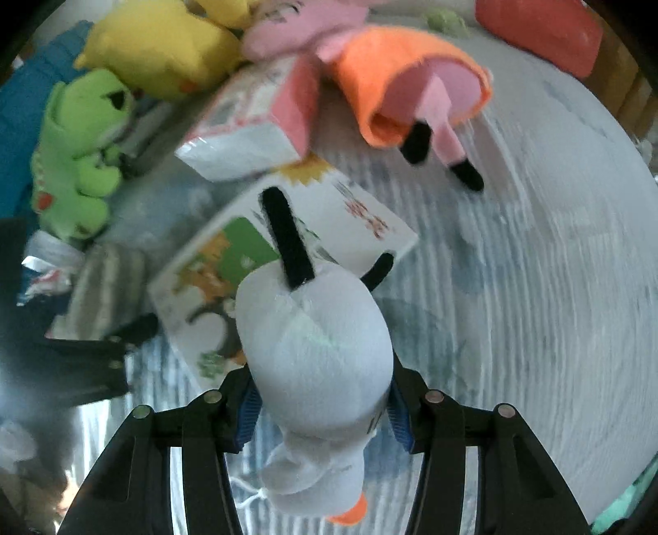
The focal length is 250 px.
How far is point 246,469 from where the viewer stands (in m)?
0.108

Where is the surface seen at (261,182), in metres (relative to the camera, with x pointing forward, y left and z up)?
(0.155, 0.041, 0.062)

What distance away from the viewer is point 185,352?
0.409ft

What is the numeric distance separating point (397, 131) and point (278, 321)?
152 mm

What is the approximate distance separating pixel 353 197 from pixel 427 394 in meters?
0.111

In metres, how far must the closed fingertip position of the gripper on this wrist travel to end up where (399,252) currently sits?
0.063

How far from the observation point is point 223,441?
0.062 metres

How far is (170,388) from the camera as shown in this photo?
0.129 m

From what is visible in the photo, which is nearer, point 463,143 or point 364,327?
point 364,327

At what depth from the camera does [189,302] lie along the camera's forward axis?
13.4 centimetres

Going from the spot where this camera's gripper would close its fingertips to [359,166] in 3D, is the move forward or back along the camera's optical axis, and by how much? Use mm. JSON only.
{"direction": "forward", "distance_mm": 27}

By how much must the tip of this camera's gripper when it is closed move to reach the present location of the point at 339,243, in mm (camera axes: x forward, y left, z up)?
(4, -7, 54)

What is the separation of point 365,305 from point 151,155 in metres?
0.274

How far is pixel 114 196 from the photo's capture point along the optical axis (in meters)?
0.205

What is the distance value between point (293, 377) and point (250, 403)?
2.2 centimetres

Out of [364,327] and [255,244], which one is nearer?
[364,327]

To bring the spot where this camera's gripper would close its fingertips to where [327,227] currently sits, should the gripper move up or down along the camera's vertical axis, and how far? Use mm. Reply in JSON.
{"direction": "up", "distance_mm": 63}

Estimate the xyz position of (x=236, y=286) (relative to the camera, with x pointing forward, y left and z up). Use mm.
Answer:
(133, 47, -5)

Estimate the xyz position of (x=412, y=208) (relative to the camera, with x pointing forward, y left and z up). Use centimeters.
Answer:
(14.2, -5.4, 4.1)

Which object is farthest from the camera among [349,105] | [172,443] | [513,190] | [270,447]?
[349,105]

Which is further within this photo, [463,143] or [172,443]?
[463,143]

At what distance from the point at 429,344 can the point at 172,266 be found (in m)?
0.160

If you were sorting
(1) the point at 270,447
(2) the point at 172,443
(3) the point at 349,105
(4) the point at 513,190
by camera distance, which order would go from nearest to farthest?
(2) the point at 172,443, (1) the point at 270,447, (4) the point at 513,190, (3) the point at 349,105

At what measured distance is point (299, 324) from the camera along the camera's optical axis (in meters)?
0.080

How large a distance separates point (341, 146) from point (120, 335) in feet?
0.632

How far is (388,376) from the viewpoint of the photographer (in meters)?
0.088

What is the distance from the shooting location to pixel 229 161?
0.148 m
